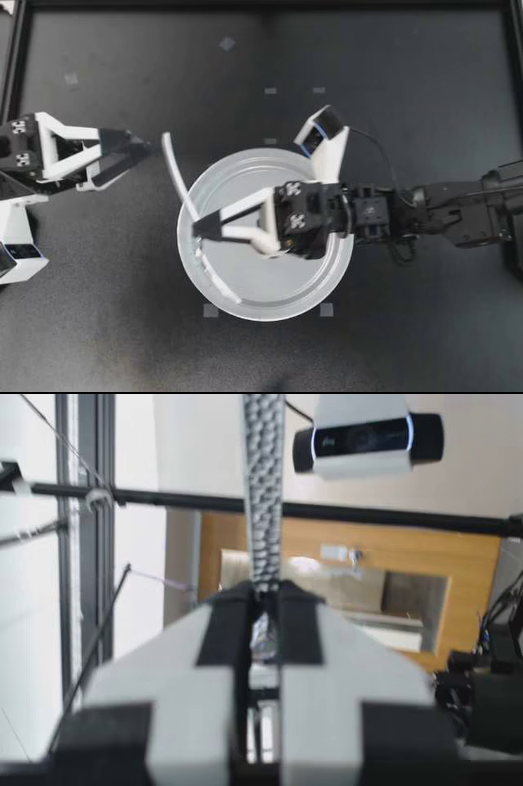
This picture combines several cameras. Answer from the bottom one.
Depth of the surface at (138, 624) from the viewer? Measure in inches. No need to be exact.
That's 151 inches.

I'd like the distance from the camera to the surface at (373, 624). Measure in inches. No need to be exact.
It's about 180 inches away.

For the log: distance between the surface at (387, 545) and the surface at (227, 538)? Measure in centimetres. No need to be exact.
My estimate is 129 centimetres.

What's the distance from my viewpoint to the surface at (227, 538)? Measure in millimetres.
Depth: 4299 millimetres.

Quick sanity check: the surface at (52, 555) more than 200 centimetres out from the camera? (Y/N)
Y

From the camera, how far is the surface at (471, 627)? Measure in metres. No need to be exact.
The surface at (471, 627) sits about 4.16 metres away.

